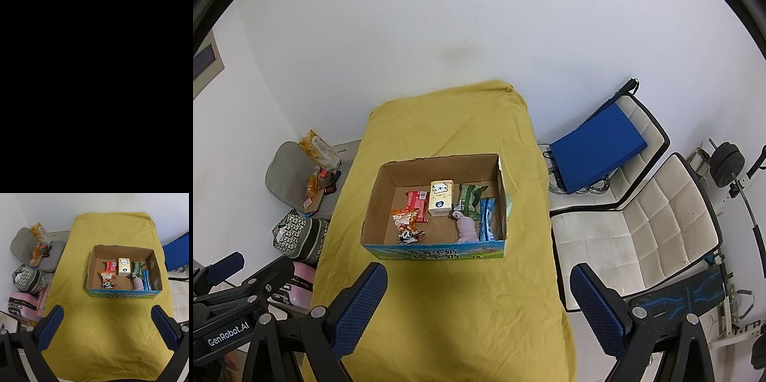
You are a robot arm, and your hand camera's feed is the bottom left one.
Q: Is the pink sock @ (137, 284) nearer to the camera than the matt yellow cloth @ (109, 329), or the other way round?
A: The matt yellow cloth
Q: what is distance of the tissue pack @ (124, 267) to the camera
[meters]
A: 0.539 meters
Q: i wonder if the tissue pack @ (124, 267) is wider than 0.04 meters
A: Yep
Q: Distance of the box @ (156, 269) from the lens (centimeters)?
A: 49.0 centimeters
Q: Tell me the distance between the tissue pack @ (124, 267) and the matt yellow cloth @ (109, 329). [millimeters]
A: 302 millimeters
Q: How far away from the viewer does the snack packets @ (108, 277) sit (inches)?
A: 19.2 inches
